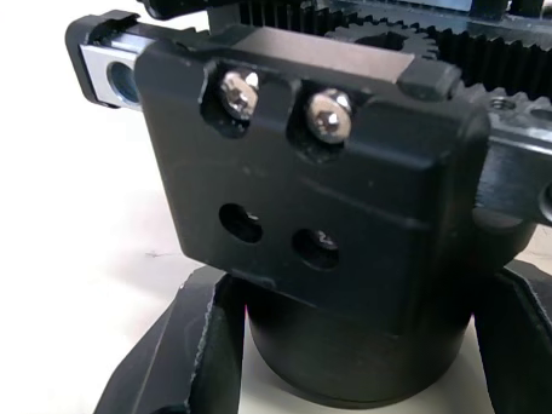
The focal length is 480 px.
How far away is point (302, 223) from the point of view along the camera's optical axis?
2.28 inches

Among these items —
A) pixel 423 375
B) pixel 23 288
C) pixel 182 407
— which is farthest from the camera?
pixel 23 288

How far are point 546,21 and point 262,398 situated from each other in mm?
82

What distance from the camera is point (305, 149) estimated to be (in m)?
0.05

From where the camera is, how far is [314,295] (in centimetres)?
6.3

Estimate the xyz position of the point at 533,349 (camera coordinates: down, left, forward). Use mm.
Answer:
(20, -36, 63)

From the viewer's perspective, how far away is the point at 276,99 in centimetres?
5.4

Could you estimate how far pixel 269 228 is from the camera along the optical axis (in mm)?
60

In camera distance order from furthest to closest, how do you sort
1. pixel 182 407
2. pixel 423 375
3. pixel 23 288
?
pixel 23 288, pixel 423 375, pixel 182 407

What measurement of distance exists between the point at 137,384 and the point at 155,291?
0.05m

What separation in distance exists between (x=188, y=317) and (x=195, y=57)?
3.6cm

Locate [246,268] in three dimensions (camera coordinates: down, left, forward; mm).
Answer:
(8, 4, 66)

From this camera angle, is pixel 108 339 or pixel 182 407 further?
pixel 108 339

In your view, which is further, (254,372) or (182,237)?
(254,372)

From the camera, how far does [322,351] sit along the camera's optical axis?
0.08 metres

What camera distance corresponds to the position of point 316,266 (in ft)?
0.20

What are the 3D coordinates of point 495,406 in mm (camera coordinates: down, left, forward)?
(33, -36, 74)

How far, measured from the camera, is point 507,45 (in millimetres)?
64

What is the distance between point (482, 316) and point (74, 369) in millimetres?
81

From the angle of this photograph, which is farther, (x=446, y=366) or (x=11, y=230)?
(x=11, y=230)

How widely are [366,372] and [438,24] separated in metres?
0.06

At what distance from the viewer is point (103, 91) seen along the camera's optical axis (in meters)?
0.07

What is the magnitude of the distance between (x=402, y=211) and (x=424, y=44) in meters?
0.03
